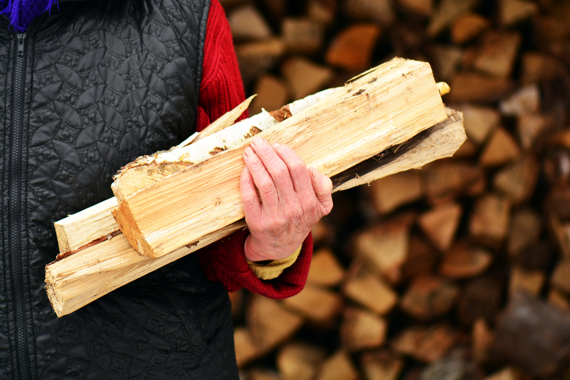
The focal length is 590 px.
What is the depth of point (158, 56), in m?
0.590
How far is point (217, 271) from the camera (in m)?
0.655
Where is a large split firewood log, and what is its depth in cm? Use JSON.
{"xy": [129, 266], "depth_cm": 55.5}
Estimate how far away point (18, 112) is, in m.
0.561
